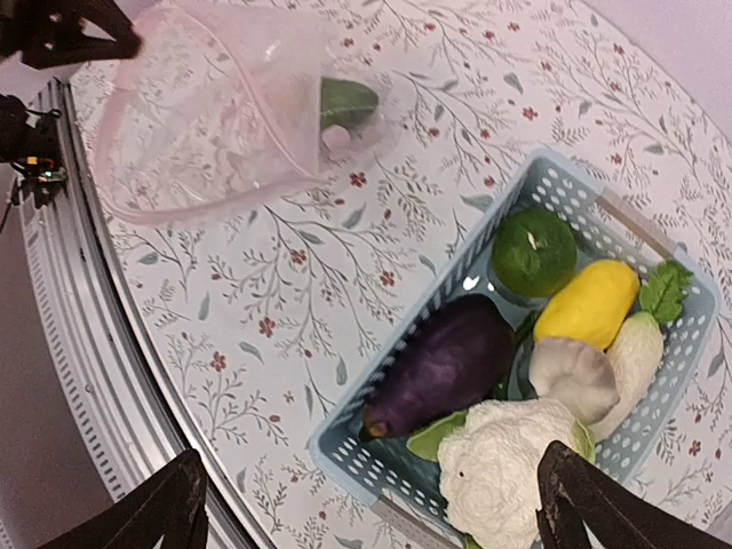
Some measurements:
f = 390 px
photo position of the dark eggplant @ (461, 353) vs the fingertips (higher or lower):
higher
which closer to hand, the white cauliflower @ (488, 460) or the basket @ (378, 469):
white cauliflower
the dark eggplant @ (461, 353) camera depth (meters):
0.263
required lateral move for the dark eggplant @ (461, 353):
right
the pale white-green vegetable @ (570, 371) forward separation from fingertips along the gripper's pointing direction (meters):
0.139
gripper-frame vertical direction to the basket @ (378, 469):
down
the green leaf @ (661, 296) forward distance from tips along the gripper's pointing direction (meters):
0.166
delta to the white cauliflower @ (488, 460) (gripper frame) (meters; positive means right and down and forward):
[0.077, 0.115, 0.089]
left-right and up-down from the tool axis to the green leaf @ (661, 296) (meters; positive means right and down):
[0.245, 0.041]
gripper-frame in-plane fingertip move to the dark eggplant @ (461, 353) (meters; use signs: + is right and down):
[0.065, 0.075]
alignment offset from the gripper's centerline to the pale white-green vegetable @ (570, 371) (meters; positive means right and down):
[0.149, 0.086]
